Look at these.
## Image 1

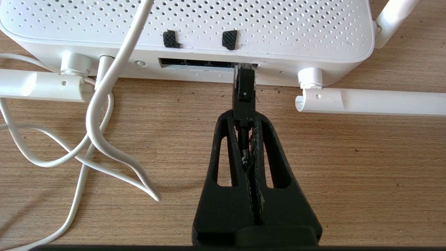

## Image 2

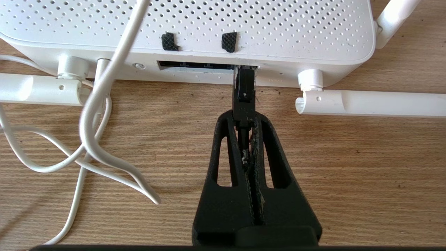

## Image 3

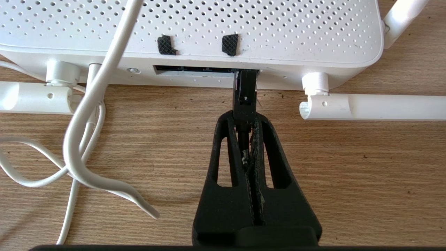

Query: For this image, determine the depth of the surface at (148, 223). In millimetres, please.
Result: About 123 mm from the camera.
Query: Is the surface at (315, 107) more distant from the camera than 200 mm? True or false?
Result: False.
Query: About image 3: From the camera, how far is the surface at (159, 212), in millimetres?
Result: It's roughly 124 mm from the lens.
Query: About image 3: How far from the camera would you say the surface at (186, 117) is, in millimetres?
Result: About 138 mm.
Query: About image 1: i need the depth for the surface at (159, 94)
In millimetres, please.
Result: It's about 149 mm away.
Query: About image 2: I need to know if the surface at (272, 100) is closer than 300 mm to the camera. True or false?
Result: True.
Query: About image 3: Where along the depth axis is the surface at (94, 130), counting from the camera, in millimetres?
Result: Approximately 132 mm.
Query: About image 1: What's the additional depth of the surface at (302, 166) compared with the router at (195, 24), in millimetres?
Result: Close to 28 mm.
